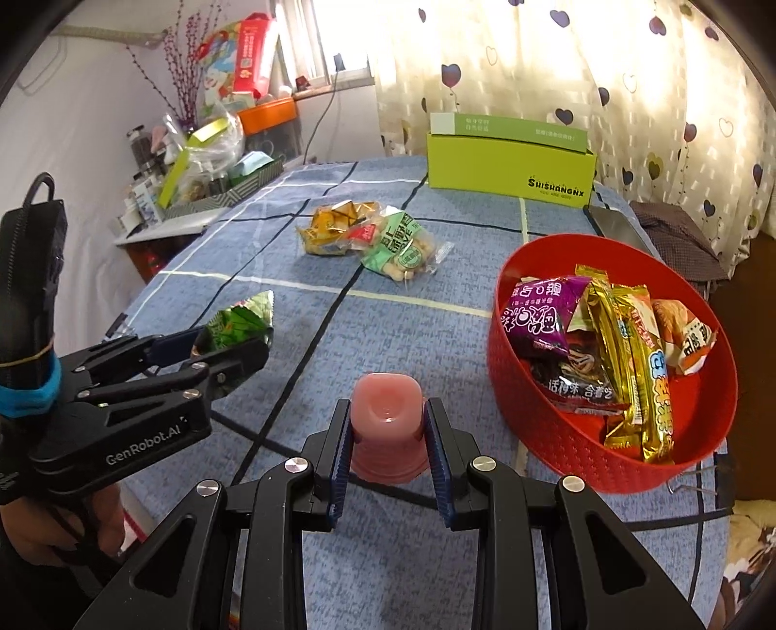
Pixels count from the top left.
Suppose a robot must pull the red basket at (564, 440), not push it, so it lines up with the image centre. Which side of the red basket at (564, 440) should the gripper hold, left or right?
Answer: left
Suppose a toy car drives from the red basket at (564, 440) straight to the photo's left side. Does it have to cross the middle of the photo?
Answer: yes
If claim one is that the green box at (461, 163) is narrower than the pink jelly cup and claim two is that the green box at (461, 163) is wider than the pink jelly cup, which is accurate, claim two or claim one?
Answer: claim two
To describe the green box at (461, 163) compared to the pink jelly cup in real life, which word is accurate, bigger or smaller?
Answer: bigger
